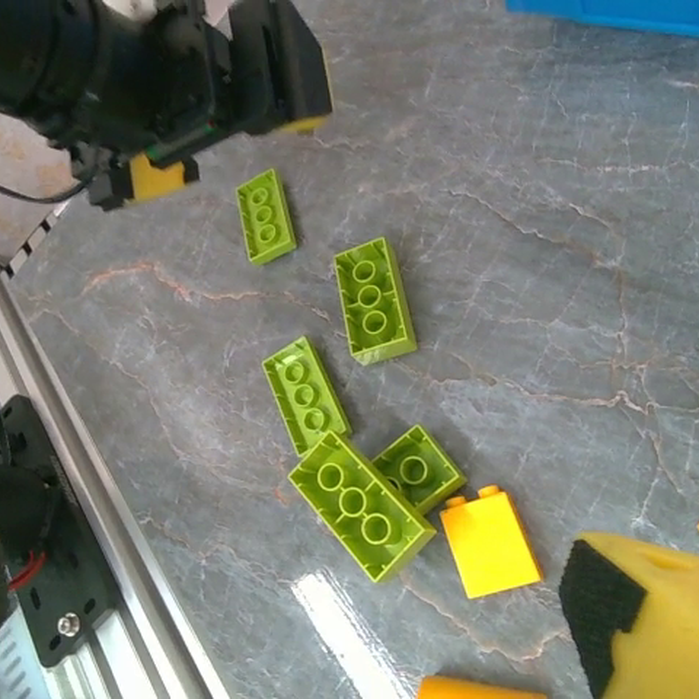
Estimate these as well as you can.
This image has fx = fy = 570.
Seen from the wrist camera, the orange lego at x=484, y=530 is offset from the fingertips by 8.9 centimetres right.
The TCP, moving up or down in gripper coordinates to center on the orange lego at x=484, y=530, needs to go 11.1 centimetres down.
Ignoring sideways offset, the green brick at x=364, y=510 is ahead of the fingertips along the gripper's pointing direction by 12.6 centimetres.
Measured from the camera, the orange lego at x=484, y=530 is 25.0 centimetres away.
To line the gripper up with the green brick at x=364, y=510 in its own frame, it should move 3.7 centimetres right and 10.4 centimetres down.
